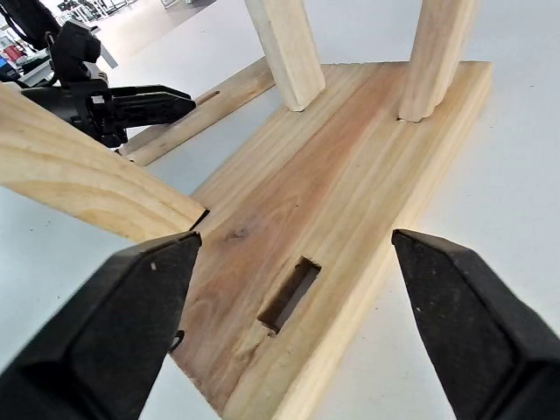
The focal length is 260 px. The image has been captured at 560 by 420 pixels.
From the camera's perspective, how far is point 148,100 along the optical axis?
0.27m

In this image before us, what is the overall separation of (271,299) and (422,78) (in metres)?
0.14

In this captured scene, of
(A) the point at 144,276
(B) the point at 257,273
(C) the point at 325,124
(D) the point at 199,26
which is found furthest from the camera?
(D) the point at 199,26

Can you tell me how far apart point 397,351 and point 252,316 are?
0.07 m

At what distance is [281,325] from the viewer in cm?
11.9

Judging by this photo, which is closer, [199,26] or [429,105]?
[429,105]

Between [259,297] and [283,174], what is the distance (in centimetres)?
8.5

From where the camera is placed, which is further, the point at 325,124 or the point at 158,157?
the point at 158,157

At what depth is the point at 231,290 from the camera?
0.14 metres

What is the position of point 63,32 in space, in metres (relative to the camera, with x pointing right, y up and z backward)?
(-0.199, 0.170, -0.232)

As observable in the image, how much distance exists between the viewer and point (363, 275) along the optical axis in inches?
4.61

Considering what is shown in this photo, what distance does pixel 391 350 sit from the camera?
116 mm

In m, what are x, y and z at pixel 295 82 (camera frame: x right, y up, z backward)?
(0.007, 0.105, -0.199)

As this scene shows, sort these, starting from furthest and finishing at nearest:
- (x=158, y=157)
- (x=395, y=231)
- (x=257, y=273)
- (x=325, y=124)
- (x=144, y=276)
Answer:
1. (x=158, y=157)
2. (x=325, y=124)
3. (x=257, y=273)
4. (x=395, y=231)
5. (x=144, y=276)

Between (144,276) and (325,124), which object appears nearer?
(144,276)

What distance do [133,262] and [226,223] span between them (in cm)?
10.4

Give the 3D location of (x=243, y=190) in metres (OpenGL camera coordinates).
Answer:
(-0.030, 0.023, -0.185)

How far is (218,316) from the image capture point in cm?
13.1

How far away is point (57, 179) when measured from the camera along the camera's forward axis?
12.9 centimetres

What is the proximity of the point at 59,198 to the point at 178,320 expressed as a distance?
100 mm

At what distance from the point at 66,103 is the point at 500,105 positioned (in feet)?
1.15

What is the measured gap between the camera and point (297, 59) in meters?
0.19

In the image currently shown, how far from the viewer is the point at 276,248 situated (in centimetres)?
14.2
